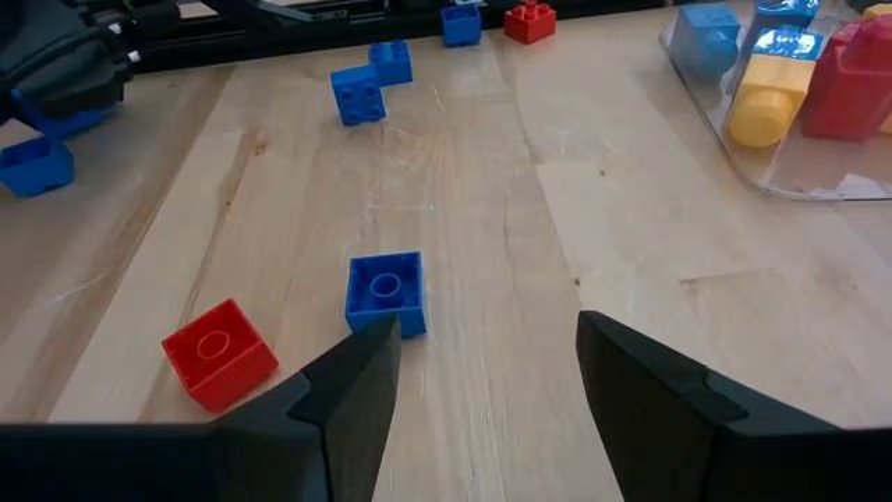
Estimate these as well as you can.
closest to fingertips between the red block at x=216, y=353 and the small blue block at x=383, y=292: The small blue block
